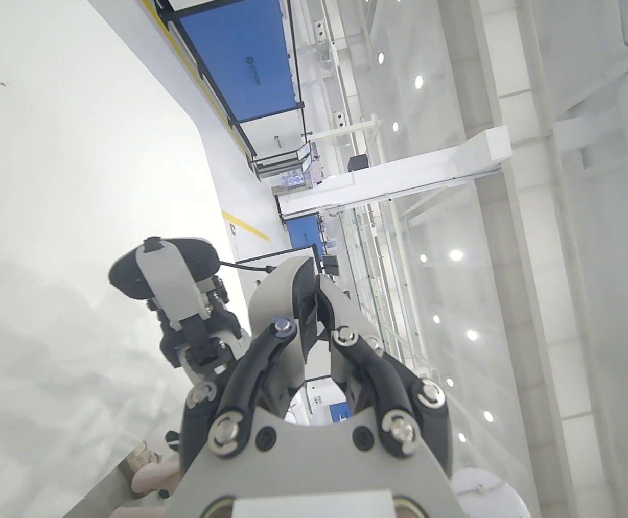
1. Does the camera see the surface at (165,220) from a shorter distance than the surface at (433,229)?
yep
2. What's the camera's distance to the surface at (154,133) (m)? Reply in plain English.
Somewhere near 0.42m.
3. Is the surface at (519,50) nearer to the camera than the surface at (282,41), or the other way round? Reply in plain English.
the surface at (282,41)
